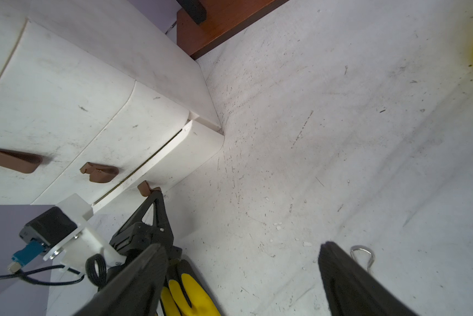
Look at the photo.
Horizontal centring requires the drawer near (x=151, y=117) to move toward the right.
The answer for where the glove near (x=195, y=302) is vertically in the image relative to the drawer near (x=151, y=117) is down.
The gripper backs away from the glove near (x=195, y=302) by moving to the right.
